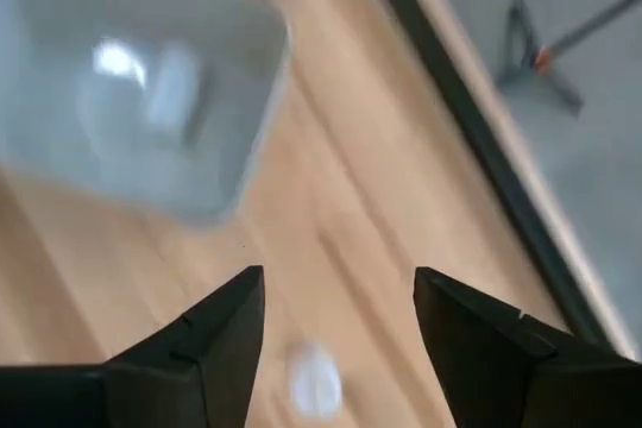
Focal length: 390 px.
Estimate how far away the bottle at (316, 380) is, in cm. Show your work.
Physical size ≈ 4.2 cm
Opposite edges: (287, 380), (340, 380)
Size in the image = 340 - 287 = 53 px
Distance from the camera = focal length · physical size / size in the image = 390 · 4.2 / 53 = 30.9 cm
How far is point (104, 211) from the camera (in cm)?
28.6
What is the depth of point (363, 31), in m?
0.307
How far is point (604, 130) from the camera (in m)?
1.000
